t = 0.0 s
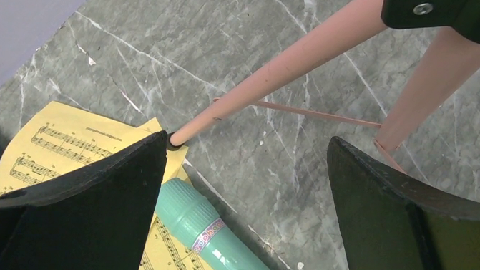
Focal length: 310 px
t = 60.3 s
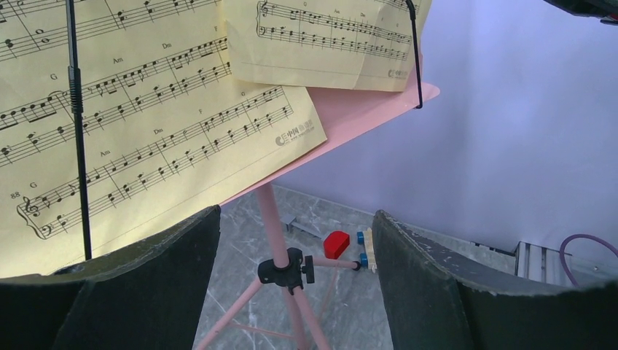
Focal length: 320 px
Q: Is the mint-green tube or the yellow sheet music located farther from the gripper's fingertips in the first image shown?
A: yellow sheet music
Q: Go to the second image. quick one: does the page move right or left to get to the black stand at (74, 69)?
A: left
